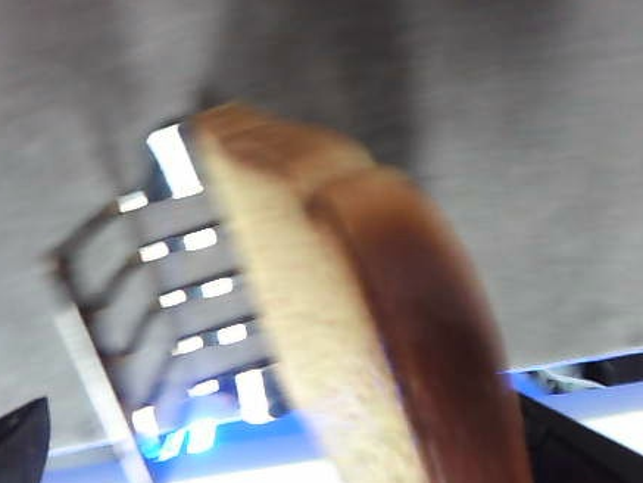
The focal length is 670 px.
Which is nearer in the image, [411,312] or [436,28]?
[411,312]

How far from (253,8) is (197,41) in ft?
0.069

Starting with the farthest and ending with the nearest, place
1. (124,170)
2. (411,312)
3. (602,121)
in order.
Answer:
(602,121) > (124,170) > (411,312)

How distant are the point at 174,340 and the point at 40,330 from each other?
0.158 feet

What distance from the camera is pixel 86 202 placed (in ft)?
0.744

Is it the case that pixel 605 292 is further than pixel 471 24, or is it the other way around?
pixel 605 292

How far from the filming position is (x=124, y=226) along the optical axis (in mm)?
231

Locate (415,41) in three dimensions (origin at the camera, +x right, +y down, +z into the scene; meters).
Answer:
(0.031, -0.067, 0.231)

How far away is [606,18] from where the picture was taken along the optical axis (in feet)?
0.785

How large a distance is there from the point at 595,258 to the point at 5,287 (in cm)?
21.8

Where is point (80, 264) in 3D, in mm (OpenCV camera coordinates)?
(-85, 8, 232)

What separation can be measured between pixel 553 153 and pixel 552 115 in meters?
0.014

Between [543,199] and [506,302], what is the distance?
0.041 metres

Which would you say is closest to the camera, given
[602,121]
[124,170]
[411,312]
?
[411,312]

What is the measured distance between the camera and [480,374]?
0.103m

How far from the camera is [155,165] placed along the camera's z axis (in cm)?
22.7

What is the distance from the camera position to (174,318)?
0.795 feet

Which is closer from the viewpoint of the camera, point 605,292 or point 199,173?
point 199,173

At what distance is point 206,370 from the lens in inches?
9.82

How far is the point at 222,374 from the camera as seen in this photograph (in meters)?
0.251

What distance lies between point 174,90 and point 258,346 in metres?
0.097

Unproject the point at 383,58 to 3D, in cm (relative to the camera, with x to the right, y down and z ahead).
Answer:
(2.0, -6.1, 23.1)

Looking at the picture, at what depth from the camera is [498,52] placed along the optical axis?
0.236m
